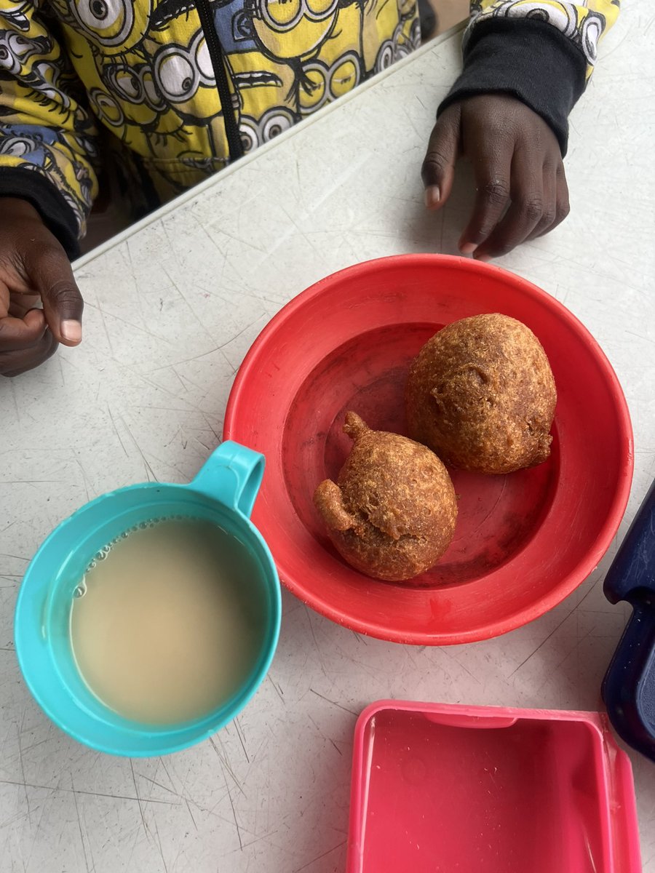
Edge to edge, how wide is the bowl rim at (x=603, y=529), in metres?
About 0.173 metres across.

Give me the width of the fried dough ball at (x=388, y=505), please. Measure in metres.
It's about 0.057 metres across.

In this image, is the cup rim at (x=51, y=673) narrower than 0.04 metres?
no

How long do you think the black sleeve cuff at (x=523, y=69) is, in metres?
Roughly 0.065 metres.

